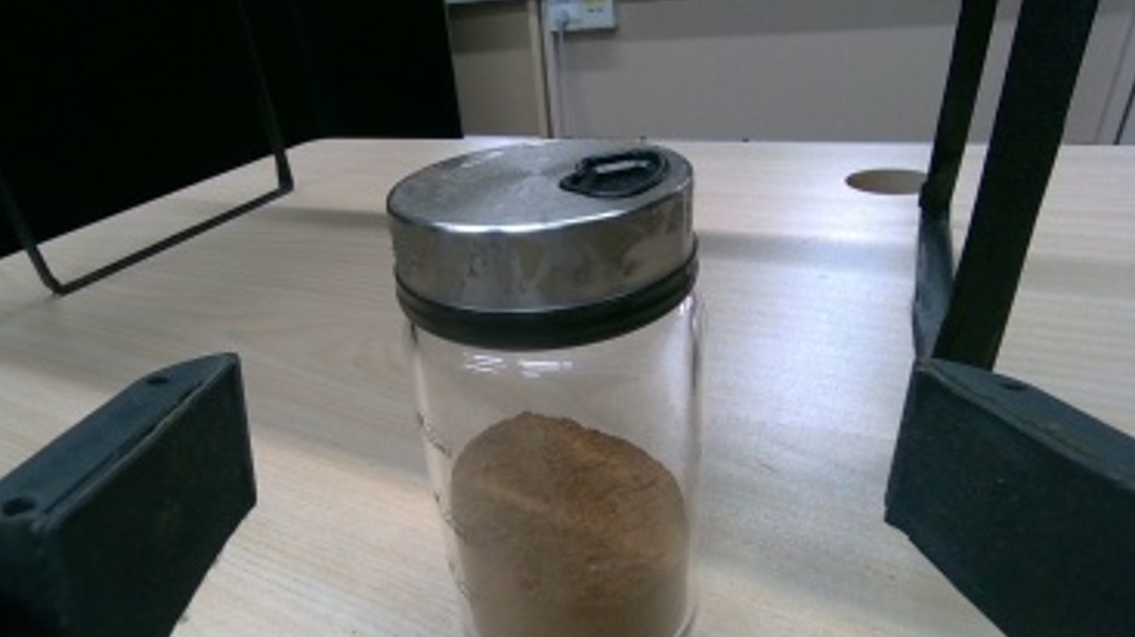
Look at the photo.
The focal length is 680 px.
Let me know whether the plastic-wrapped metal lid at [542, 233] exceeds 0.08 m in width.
no
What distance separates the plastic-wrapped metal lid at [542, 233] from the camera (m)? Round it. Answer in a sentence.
The distance between the lens and the plastic-wrapped metal lid at [542, 233] is 0.10 m.
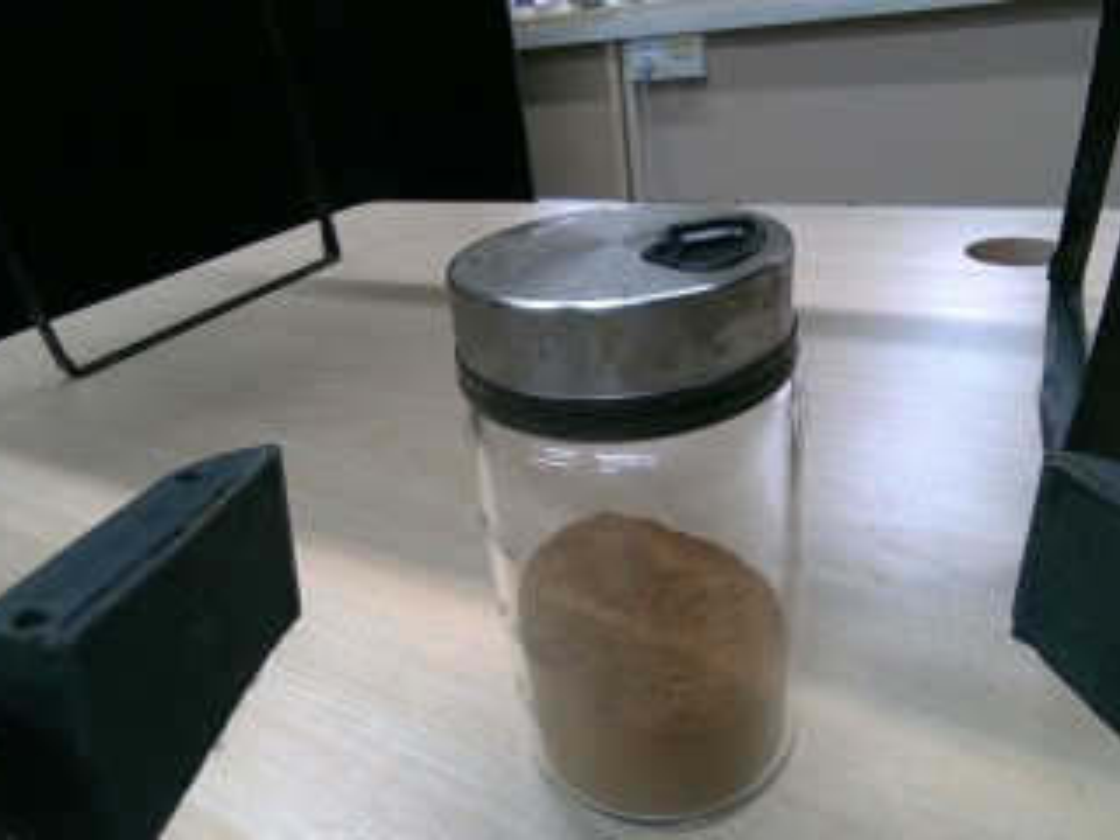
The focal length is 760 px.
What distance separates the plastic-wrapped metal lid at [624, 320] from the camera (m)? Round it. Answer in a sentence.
The distance between the lens and the plastic-wrapped metal lid at [624, 320] is 0.10 m.
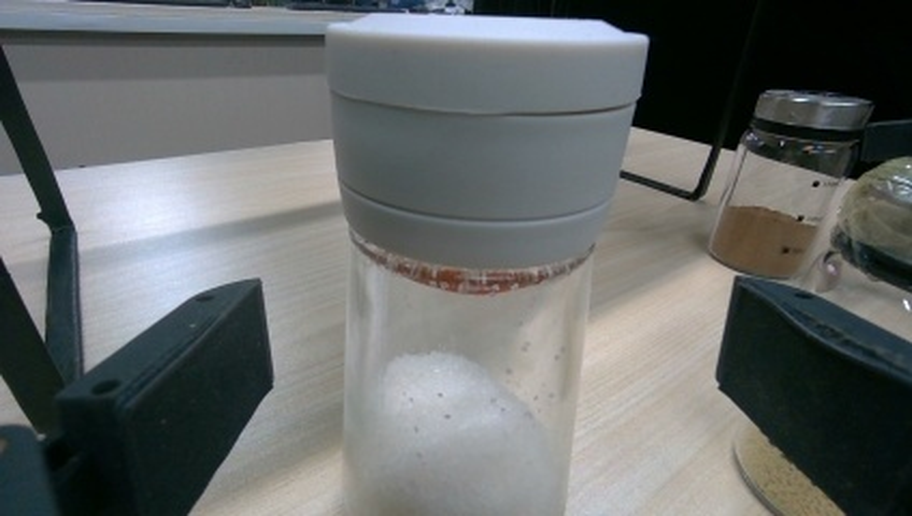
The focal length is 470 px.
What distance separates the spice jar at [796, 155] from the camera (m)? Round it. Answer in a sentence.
The distance between the lens and the spice jar at [796, 155] is 0.26 m.
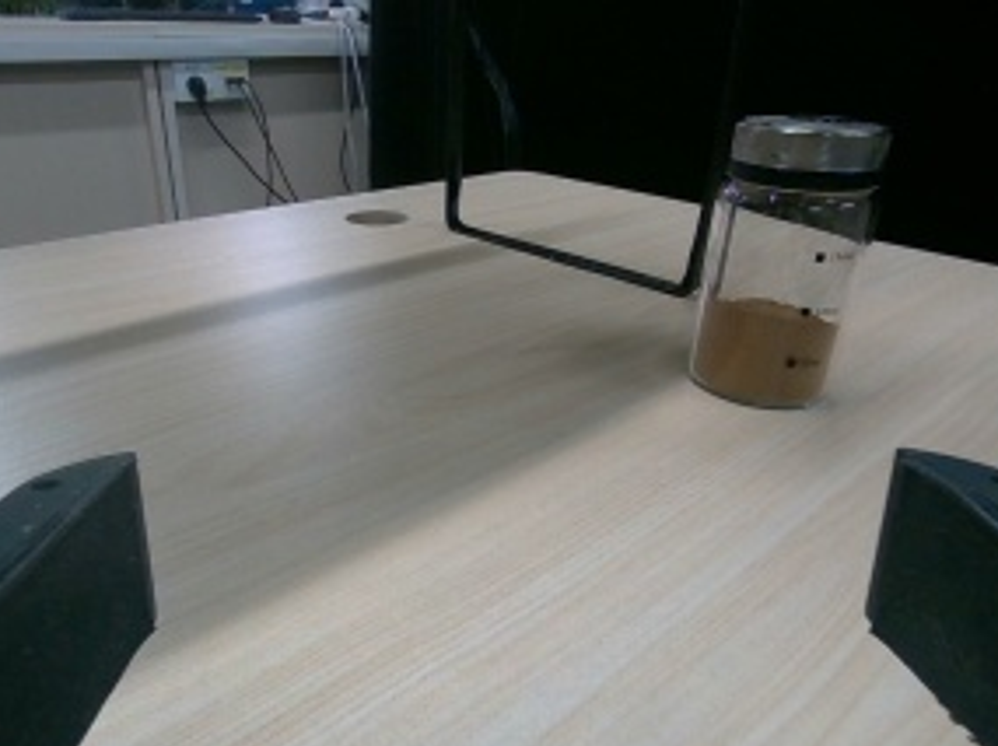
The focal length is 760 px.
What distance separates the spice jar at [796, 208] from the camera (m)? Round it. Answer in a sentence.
The distance between the lens and the spice jar at [796, 208] is 0.28 m.
